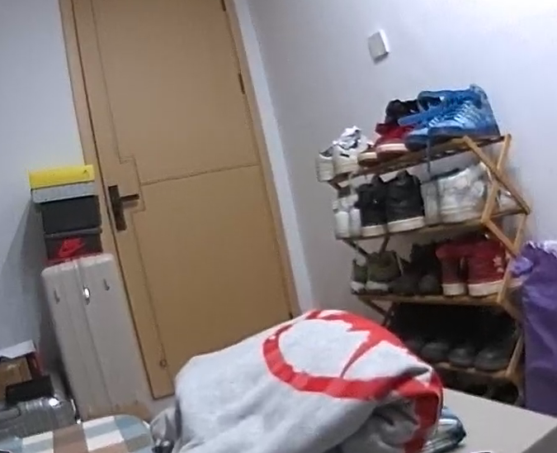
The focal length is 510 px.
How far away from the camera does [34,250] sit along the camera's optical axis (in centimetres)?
205.2

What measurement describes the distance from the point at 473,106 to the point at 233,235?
148.9cm

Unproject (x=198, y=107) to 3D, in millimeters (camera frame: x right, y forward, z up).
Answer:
(-386, 2471, 598)

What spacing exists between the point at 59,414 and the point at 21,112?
1385 mm

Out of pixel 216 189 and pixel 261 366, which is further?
pixel 216 189

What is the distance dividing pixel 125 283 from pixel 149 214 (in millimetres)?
334

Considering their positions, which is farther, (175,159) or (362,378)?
(175,159)

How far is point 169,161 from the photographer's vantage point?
2374 mm

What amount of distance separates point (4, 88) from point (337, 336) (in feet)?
7.136

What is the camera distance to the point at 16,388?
57.20 inches

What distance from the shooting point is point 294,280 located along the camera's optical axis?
8.615 feet

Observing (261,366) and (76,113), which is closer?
(261,366)

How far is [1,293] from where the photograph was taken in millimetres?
1966

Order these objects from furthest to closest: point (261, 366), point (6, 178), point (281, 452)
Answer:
point (6, 178) → point (261, 366) → point (281, 452)

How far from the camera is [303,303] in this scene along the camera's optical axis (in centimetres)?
264.5

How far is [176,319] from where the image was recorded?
232.5 cm

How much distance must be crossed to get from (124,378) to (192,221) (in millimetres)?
869

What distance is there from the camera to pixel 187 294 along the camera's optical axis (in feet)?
7.741

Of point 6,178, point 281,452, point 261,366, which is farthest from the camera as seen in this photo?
point 6,178

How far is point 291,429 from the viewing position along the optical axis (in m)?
0.385

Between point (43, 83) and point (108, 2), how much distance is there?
1.765 feet

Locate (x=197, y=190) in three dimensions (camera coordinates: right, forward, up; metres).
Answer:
(-0.384, 2.434, 0.176)

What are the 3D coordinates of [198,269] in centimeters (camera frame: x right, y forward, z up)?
(-37.9, 239.9, -19.9)
